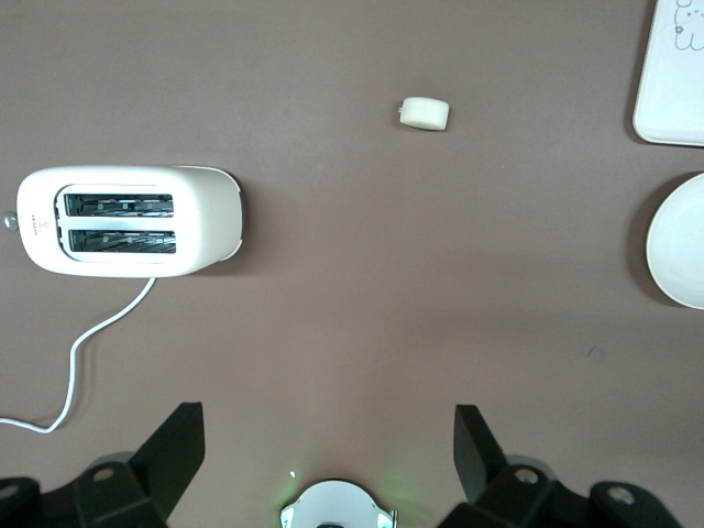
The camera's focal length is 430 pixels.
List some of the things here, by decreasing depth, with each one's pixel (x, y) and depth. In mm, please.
1. white plate: [675, 235]; 611 mm
2. white tray: [670, 98]; 575 mm
3. white dome-shaped device: [422, 112]; 563 mm
4. white dome-shaped device: [105, 221]; 497 mm

